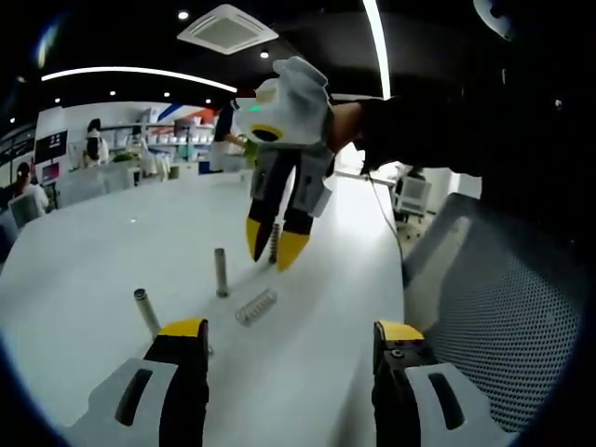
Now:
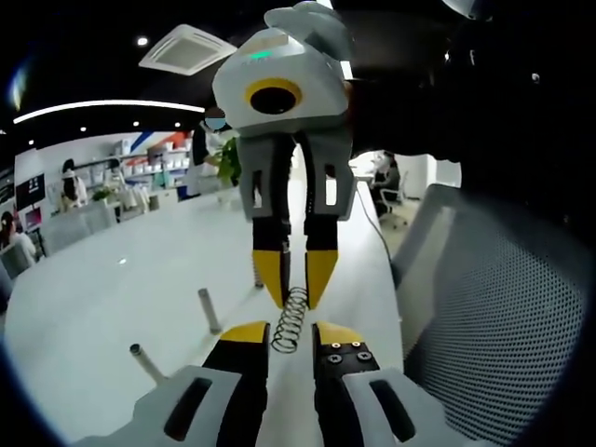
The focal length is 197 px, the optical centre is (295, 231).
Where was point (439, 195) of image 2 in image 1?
[456, 206]
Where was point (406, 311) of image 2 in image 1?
[409, 311]
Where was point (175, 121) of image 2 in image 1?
[206, 97]
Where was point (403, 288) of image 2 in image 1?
[410, 289]
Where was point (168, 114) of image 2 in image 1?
[200, 89]
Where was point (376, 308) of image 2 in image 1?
[382, 301]
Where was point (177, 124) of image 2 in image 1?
[208, 100]
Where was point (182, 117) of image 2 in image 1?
[214, 95]
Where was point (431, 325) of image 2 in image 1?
[433, 327]
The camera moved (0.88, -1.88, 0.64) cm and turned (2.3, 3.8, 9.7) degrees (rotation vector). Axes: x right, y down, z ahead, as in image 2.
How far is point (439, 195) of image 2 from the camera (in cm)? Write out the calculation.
Match in image 1: (456, 206)
Lens distortion: too large to triangulate
Depth ≈ 25.1 cm
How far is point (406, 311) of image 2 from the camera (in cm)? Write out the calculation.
Match in image 1: (409, 311)
Lens distortion: too large to triangulate
Depth ≈ 24.5 cm
